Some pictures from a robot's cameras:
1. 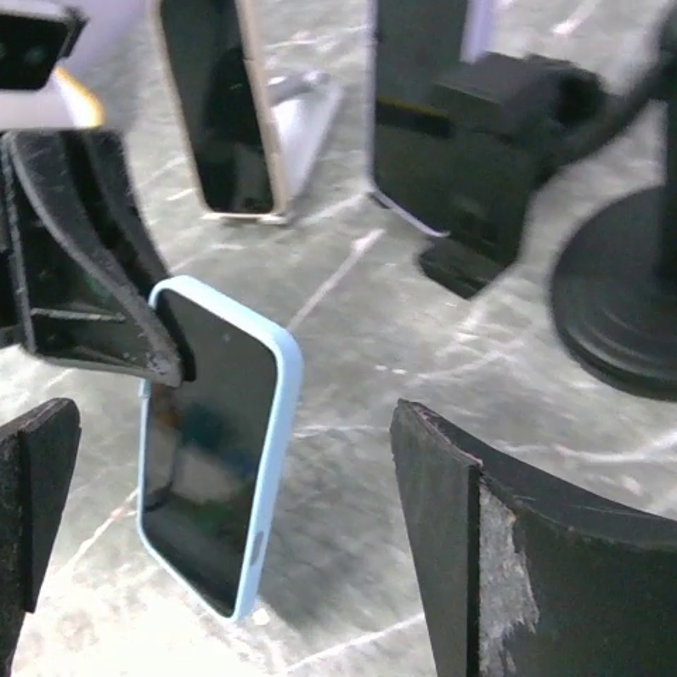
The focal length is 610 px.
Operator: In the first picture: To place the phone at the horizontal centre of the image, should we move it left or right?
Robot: right
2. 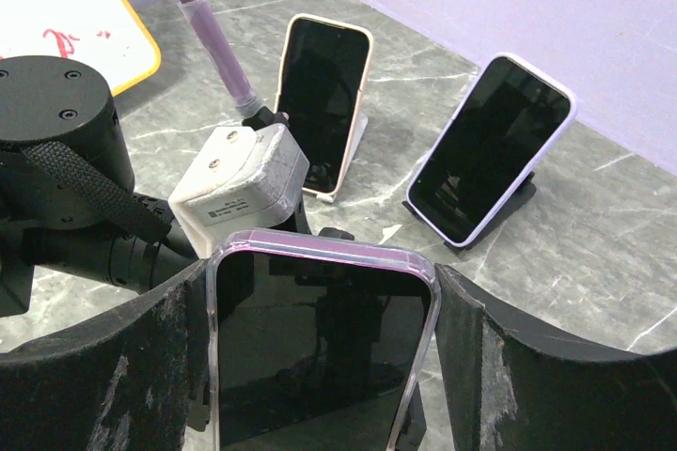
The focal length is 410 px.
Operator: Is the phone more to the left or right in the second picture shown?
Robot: right
